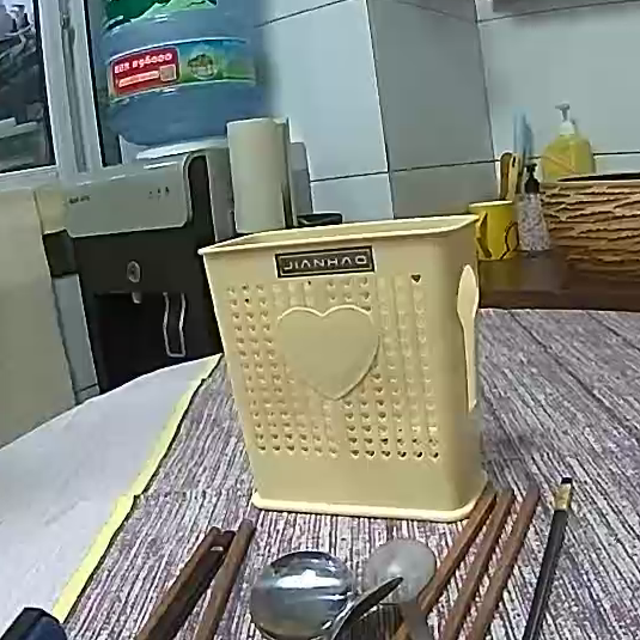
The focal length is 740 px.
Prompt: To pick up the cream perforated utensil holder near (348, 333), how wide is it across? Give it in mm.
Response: 135mm.

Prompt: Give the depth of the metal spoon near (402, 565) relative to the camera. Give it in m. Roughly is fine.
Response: 0.32m.

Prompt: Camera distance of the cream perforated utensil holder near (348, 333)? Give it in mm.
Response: 366mm.

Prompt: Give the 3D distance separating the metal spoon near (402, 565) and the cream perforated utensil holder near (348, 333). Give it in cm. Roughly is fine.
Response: 12cm.

